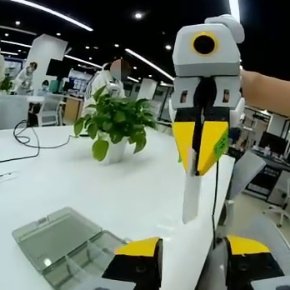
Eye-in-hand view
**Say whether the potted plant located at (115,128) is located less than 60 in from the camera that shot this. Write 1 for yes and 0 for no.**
1

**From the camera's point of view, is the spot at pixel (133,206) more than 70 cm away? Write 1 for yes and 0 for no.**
0

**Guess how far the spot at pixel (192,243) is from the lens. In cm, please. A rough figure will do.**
36 cm

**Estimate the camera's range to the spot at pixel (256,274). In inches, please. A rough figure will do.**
2 in

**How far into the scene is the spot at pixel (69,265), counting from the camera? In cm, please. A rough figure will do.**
22 cm

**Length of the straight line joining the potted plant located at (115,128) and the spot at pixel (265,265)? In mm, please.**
695 mm

